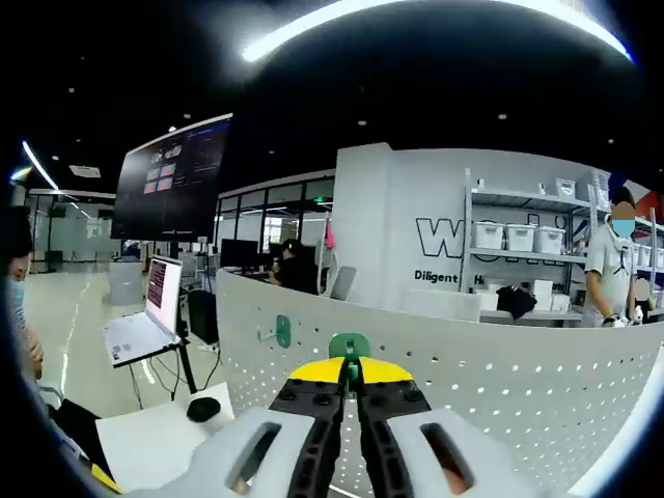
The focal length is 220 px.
What is the depth value of the surface at (229, 293)? In cm, please. A rough figure will do. Tell me briefly.
32 cm, roughly.

How far off is the surface at (480, 191) from whoever took this picture? In cm, please. A rough figure will do. Answer in a sentence.
I'd say 173 cm.

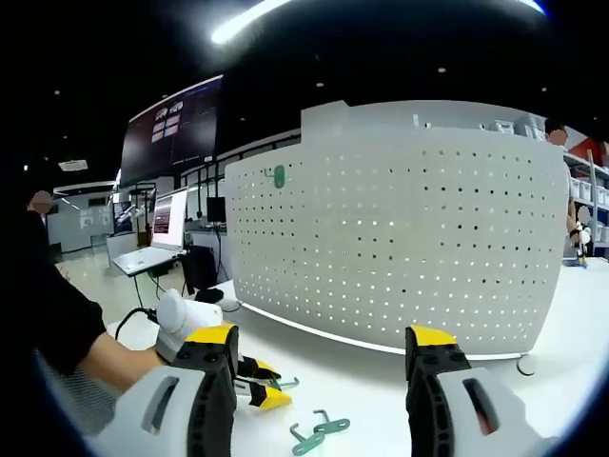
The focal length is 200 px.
What is the depth value of the surface at (259, 163)? In cm, please. A rough figure will do. Tell me briefly.
39 cm, roughly.

How far off is the surface at (180, 146) from whoever took this picture? In cm, please. A rough figure will do. Answer in a sentence.
I'd say 54 cm.

